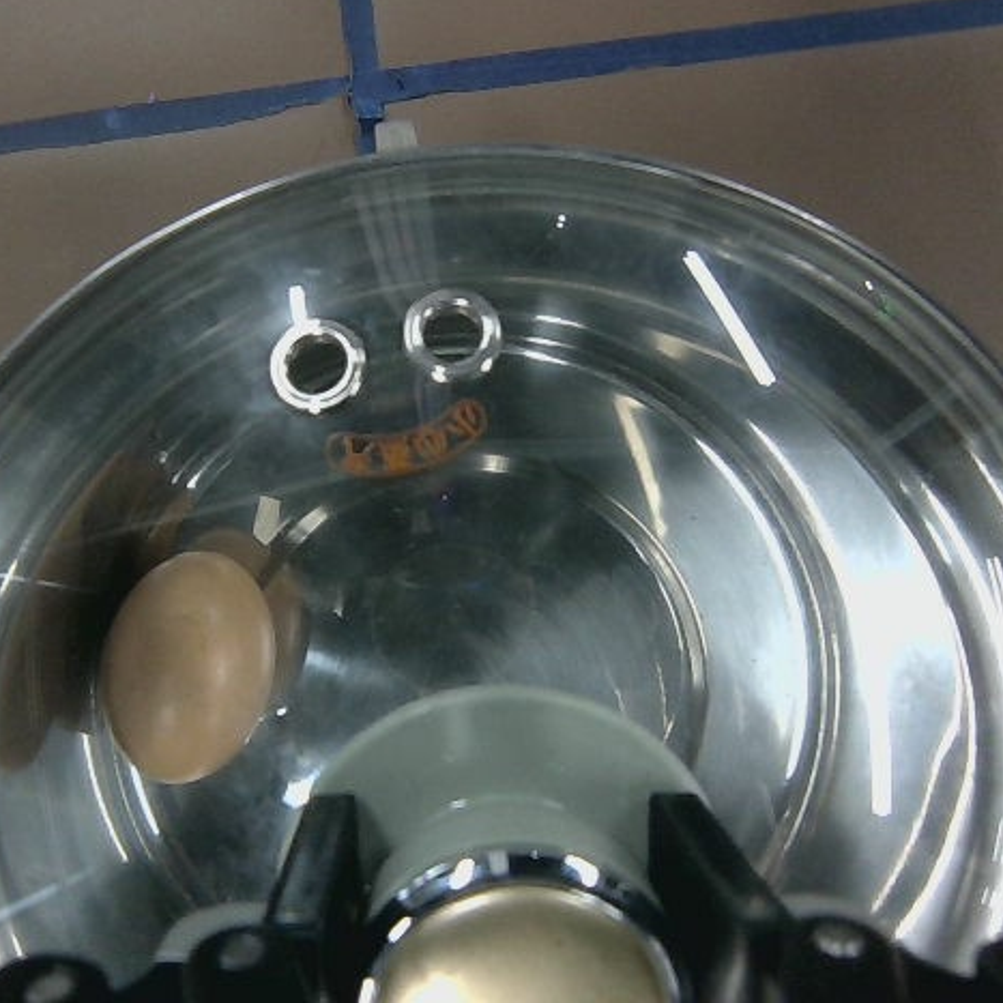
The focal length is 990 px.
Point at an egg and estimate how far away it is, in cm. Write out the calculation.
Position in the image: (187, 671)
Edges: (186, 553), (186, 780)
Span in the image = 780 - 553 = 227 px
True span: about 5.6 cm
Depth = focal length * true span / span in the image = 990 * 5.6 / 227 = 24.4 cm
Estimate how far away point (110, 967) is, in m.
0.223
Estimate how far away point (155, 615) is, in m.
0.238
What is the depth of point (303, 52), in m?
0.302
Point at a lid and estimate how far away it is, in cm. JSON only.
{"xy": [505, 488], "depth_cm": 26.6}
